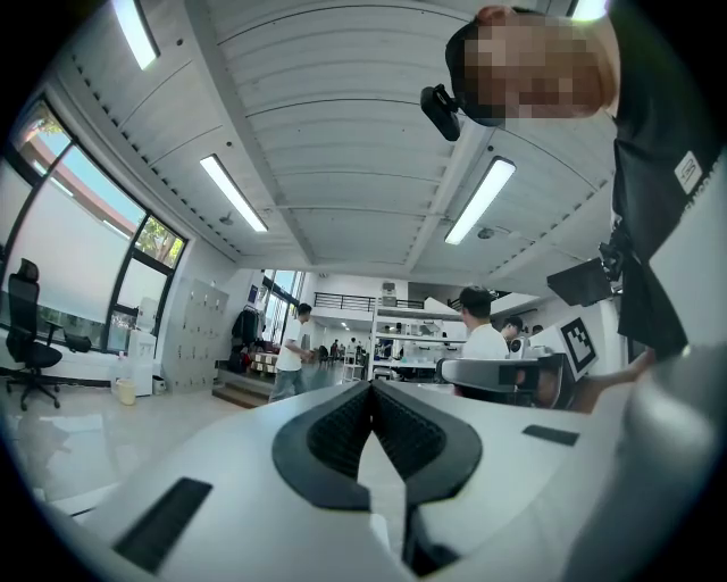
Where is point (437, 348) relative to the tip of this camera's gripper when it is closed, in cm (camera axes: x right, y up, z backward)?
(116.1, -84.7, -244.6)

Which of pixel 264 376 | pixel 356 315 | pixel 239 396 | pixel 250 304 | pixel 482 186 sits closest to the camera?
pixel 482 186

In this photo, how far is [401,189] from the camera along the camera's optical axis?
5.463ft

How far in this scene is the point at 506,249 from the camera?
230.3cm

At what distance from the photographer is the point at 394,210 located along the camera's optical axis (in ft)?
6.205

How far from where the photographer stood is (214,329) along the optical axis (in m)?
2.356

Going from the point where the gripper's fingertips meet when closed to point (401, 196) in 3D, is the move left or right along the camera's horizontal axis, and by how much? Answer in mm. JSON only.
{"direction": "right", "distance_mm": 402}

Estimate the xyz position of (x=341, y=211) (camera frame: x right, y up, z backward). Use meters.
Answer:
(-0.307, 1.044, -2.085)

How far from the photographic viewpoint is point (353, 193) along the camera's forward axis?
1.796 m

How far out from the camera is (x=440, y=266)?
3.192m

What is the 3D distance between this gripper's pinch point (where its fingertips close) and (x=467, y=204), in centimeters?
181.6

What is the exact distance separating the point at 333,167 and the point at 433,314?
92.21 inches

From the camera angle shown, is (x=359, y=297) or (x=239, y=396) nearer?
(x=239, y=396)

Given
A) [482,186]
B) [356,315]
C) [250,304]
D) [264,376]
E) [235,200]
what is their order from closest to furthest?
[482,186]
[235,200]
[264,376]
[250,304]
[356,315]

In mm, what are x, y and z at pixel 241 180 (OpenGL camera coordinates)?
(-1453, 1323, -1537)

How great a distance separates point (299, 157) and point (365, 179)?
2.286ft

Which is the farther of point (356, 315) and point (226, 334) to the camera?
point (356, 315)

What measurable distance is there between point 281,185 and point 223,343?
131.29 inches

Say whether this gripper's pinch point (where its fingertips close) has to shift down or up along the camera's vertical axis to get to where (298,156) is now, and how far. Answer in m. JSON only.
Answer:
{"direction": "up", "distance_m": 1.371}

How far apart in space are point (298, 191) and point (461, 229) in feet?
6.328

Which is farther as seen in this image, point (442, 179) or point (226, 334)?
point (226, 334)

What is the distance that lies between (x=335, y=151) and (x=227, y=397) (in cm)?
347.9

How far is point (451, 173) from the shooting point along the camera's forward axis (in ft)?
4.216

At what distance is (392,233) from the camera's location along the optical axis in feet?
7.935

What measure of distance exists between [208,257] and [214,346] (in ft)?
5.354

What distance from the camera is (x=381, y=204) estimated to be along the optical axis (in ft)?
6.267

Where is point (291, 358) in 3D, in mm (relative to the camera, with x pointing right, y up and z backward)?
(-920, -829, -1966)
